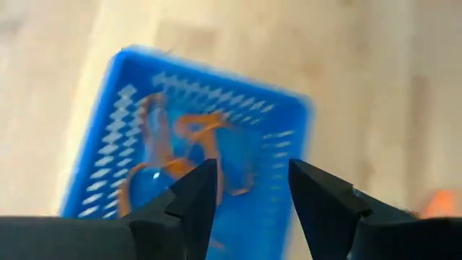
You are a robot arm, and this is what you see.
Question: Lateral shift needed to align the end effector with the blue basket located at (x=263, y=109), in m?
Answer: 0.010m right

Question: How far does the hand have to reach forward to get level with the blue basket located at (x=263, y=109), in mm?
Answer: ~54mm

